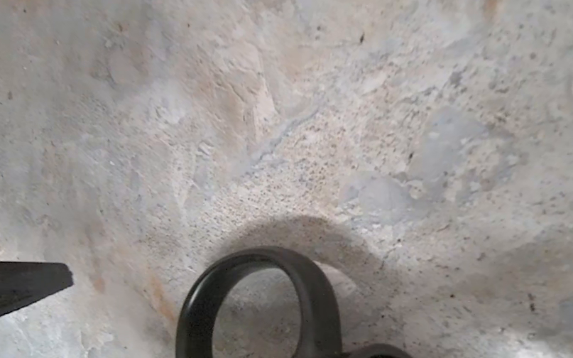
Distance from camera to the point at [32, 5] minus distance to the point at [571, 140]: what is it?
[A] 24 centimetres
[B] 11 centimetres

B

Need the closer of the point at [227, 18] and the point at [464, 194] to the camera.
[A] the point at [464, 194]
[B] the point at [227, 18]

A

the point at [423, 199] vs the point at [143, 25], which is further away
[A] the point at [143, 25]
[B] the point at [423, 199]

A

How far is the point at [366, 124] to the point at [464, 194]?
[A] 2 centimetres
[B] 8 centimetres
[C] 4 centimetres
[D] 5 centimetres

C

